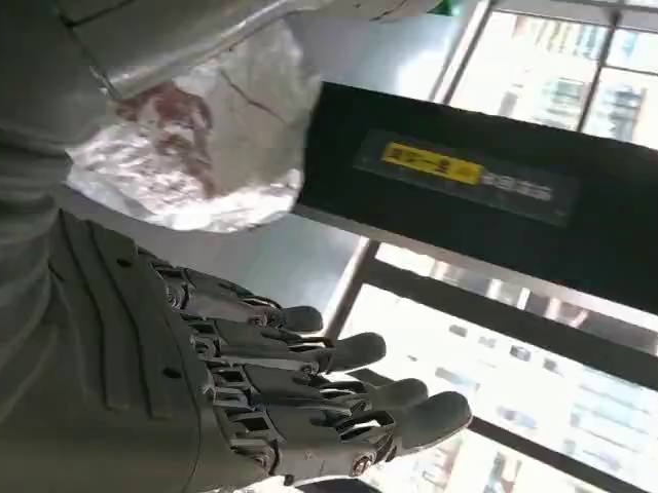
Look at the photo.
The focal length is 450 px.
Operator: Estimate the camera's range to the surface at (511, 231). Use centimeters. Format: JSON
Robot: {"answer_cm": 38.0}
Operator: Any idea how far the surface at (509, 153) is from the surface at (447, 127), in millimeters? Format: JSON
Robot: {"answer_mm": 67}
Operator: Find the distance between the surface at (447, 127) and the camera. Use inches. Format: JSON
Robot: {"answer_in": 17.2}
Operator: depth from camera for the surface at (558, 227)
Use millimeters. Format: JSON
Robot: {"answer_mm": 368}
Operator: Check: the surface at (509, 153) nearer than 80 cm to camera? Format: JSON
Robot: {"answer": true}
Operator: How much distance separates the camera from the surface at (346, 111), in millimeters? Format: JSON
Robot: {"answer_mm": 482}
